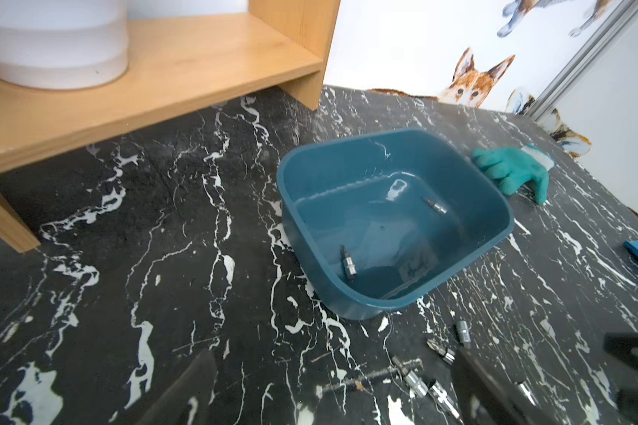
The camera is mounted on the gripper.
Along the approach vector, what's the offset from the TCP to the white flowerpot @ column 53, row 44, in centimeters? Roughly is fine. roughly 14 cm
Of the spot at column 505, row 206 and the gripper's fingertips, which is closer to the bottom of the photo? the gripper's fingertips
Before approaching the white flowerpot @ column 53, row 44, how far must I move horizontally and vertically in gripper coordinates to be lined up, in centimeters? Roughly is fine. left: 19 cm; up: 11 cm
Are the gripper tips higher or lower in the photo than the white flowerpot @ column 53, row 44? lower
